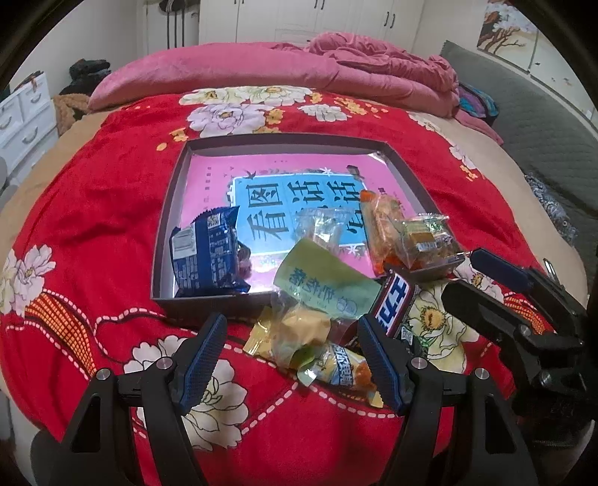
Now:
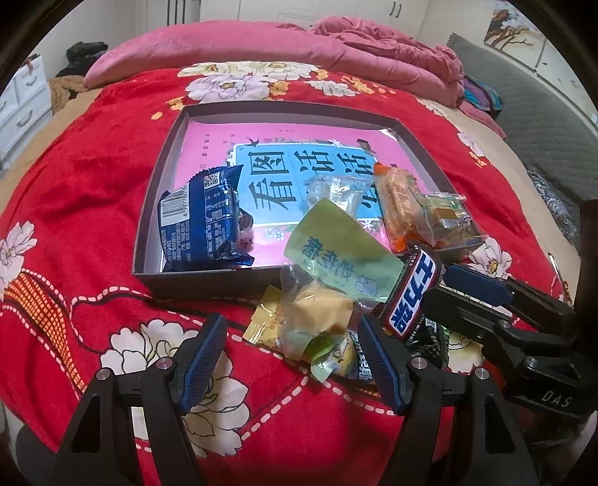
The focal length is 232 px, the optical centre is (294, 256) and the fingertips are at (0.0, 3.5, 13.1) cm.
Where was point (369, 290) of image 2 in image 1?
[349, 309]
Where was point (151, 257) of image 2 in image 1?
[165, 284]
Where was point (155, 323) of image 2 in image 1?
[170, 338]
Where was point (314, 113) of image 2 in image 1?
[307, 142]
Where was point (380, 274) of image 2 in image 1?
[359, 296]
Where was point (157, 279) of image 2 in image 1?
[171, 303]
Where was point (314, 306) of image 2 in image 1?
[297, 324]
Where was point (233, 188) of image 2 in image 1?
[231, 227]
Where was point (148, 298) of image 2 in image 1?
[163, 318]
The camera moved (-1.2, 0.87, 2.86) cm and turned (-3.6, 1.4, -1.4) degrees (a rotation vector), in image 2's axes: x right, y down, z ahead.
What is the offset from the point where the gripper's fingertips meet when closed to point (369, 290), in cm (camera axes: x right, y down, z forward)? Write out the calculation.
Match in image 1: (349, 309)
Lens distortion: small
Without the rotation = (349, 309) rotated by (3.6, -1.4, 1.4) degrees = (341, 295)
Shift in x = 341 - 369 = -28 px
Pixels from centre = 341 - 294 = 47 px
Depth = (focal length * move right - pixels from centre * move ahead) / shift = (232 * (-1.2) - 47 * 2.86) / (-28) = (-278.4 - 134.42) / (-28) = -412.82 / (-28) = 14.7 cm
Right of the camera ~ 4.9 cm
Down from the camera ~ 2.3 cm
Offset = (right, down, depth) - fingertips = (4.9, 2.3, 14.7) - (0.0, 3.5, 13.1) = (4.9, -1.2, 1.6) cm
Between the fingers? no
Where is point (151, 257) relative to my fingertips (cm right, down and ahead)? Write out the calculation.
Match in image 1: (165, 284)
Lens distortion: too large to triangulate
Depth by eye ~ 13.7 cm
Right of the camera ~ -9.8 cm
Down from the camera ~ 0.0 cm
Offset = (right, down, depth) - fingertips = (-9.8, 0.0, 13.7) - (0.0, 3.5, 13.1) = (-9.8, -3.5, 0.6) cm
Between the fingers? no
